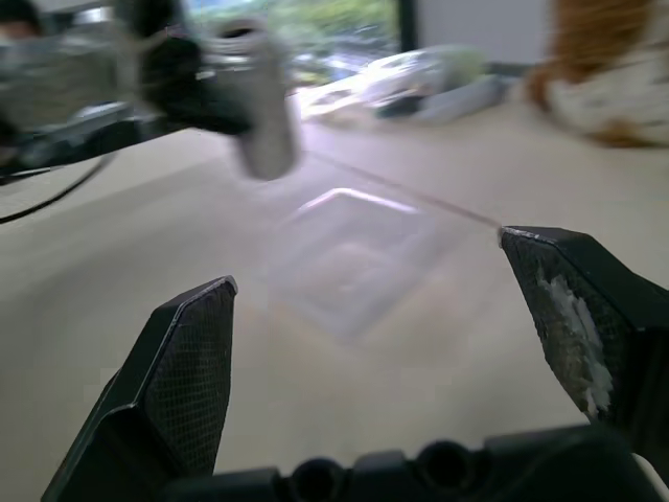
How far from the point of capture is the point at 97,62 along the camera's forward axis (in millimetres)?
280

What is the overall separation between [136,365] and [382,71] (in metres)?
0.593

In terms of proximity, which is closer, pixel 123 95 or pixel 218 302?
pixel 218 302

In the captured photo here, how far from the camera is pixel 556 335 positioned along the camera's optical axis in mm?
77

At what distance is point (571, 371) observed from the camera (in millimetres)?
72

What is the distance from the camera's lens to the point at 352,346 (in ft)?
0.769

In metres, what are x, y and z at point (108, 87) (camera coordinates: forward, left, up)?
(0.289, 0.156, 0.115)

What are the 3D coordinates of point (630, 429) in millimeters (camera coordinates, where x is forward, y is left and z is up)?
(61, -45, -27)

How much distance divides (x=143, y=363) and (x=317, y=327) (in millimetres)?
186

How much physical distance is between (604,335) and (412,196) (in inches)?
12.78

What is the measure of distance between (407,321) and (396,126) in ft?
1.218

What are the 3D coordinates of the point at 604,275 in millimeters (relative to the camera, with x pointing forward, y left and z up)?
(66, -45, -4)

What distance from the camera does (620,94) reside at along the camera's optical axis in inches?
14.45

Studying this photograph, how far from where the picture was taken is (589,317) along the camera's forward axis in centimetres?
6.6

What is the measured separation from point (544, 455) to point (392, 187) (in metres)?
0.362

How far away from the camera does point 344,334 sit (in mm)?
243

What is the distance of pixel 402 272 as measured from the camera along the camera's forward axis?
28.9 centimetres

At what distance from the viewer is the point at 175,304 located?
0.257 feet

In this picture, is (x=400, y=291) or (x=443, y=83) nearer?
(x=400, y=291)

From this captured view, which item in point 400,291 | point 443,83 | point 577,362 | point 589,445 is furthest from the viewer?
point 443,83

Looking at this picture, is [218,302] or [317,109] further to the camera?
[317,109]

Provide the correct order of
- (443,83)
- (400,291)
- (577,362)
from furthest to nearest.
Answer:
(443,83) > (400,291) > (577,362)
